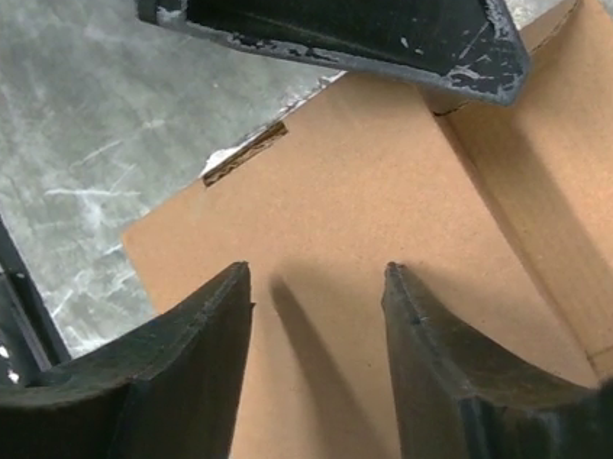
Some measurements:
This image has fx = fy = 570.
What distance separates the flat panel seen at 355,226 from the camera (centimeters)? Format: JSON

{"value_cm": 15.1}

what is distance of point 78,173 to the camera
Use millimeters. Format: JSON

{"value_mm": 262}

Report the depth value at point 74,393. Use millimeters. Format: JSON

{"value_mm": 66}

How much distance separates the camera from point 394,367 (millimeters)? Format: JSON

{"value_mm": 128}

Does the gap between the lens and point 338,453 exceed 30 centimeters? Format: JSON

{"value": false}

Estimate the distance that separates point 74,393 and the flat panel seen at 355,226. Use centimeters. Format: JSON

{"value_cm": 9.5}

